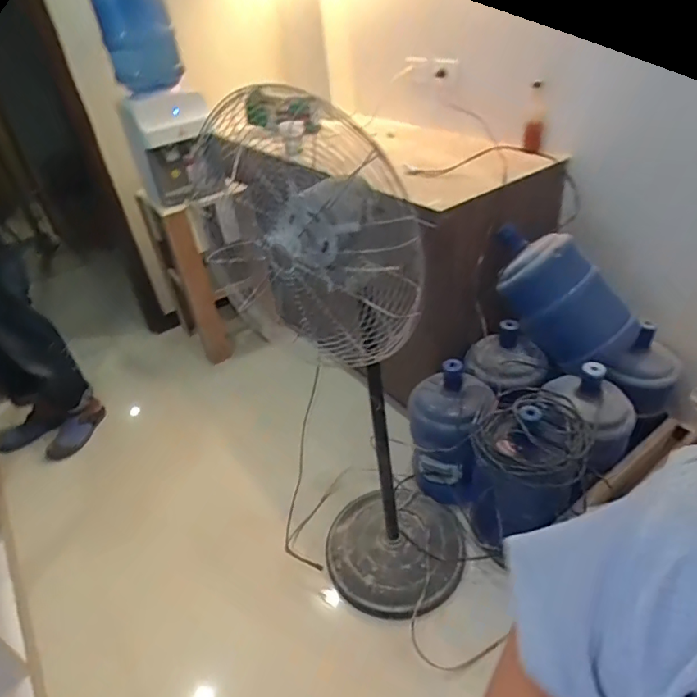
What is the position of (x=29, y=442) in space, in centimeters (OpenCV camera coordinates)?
(-125.1, 36.9, 202.4)

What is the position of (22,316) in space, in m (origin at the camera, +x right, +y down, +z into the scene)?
(-1.131, -0.110, 1.789)

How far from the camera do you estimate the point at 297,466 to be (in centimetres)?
165.3

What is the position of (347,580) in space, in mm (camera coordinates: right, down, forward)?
(-3, 643, 1432)

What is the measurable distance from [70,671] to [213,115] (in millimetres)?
1309

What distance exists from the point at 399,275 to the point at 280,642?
2.940 ft

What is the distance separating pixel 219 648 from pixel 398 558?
514 millimetres

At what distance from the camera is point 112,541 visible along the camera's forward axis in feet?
5.109

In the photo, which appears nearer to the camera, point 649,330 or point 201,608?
point 201,608

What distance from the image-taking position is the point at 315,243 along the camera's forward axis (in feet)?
3.337

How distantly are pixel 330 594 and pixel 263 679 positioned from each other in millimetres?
285

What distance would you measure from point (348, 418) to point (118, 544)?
780mm

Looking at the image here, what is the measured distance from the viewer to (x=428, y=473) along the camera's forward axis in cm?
156.6

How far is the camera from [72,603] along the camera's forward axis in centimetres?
139.0

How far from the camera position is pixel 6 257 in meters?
1.688

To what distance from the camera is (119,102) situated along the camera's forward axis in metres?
2.038

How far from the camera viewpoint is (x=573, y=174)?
1592 mm

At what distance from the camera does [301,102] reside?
2.169 m

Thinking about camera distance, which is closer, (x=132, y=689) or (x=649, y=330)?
(x=132, y=689)

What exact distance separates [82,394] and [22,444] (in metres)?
0.293

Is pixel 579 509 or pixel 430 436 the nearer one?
pixel 579 509

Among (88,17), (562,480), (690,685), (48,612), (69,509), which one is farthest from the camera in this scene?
(88,17)

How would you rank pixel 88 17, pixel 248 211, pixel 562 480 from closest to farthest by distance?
pixel 248 211
pixel 562 480
pixel 88 17
